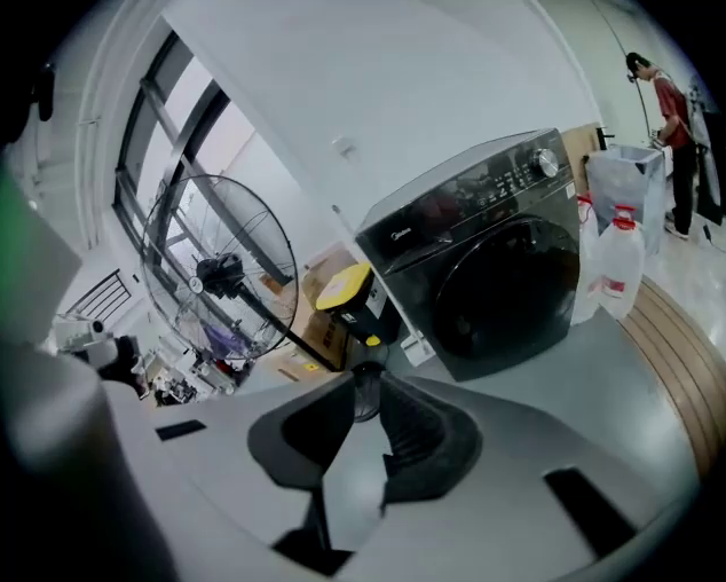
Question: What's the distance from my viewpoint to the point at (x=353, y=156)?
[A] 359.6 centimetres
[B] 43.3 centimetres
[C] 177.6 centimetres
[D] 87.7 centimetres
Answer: D

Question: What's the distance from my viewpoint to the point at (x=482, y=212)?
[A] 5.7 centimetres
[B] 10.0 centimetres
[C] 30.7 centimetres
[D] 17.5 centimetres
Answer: C

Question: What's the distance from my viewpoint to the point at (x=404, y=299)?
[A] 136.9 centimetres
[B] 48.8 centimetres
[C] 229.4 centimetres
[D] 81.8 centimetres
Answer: B

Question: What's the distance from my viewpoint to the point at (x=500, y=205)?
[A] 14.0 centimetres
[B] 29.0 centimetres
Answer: B

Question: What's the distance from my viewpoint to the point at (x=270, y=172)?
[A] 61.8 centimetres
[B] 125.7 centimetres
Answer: B

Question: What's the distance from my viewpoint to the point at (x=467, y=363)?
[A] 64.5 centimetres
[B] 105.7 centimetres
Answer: A

